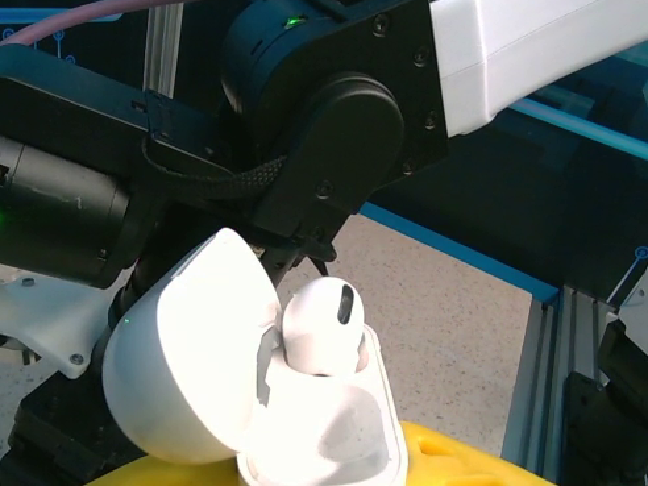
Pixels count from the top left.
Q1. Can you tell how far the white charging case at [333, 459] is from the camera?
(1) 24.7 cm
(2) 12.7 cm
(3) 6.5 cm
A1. (3) 6.5 cm

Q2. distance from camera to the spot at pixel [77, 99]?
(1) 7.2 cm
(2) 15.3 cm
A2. (2) 15.3 cm

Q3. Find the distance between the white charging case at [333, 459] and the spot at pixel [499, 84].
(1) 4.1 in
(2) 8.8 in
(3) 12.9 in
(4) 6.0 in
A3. (4) 6.0 in

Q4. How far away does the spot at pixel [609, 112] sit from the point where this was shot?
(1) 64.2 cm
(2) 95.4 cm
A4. (1) 64.2 cm

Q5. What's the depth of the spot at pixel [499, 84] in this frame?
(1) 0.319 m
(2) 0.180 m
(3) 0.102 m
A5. (2) 0.180 m

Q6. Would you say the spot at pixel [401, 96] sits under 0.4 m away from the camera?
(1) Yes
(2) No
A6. (1) Yes

